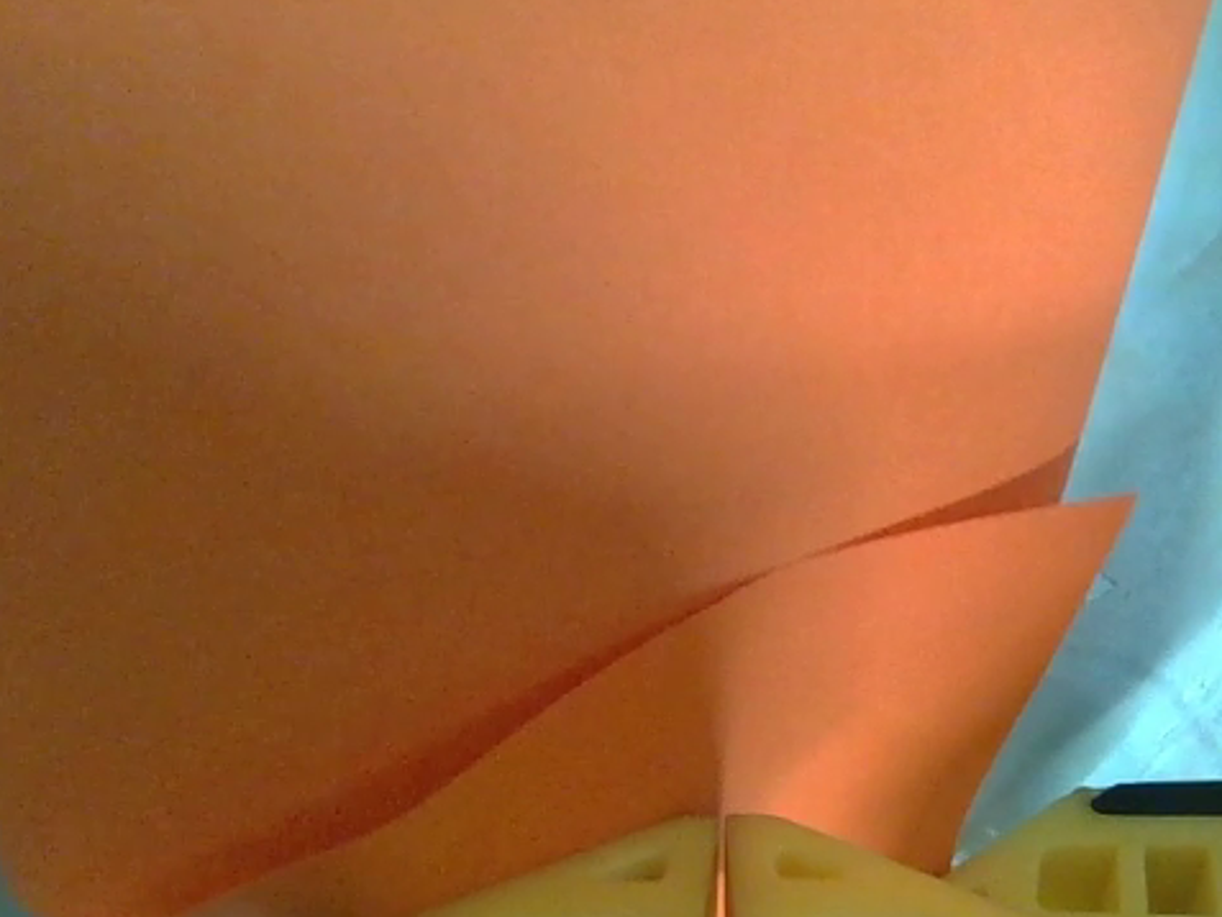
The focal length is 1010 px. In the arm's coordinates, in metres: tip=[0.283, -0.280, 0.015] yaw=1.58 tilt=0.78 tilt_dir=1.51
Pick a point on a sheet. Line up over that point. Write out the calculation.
Sheet: pixel (549, 257)
Going straight down, the gripper lands at: (700, 849)
Offset right in the image ≈ -0.012 m
Offset up in the image ≈ 0.059 m
Image right, in the arm's axes = (cos(yaw), sin(yaw)) = (cos(1.58), sin(1.58)) = (-0.009, 1.000)
Image up, in the arm's axes = (-sin(yaw), cos(yaw)) = (-1.000, -0.009)
Move = offset right * image right + offset up * image up = -0.012 * (-0.009, 1.000) + 0.059 * (-1.000, -0.009) = (-0.059, -0.013) m
New position = tip + move = (0.283, -0.280) + (-0.059, -0.013) = (0.224, -0.293) m
Distance to move = sqrt((-0.059)^2 + (-0.013)^2) = 0.060 m
Lined up already (within 0.02 m)? 0.060 >= 0.02, so no
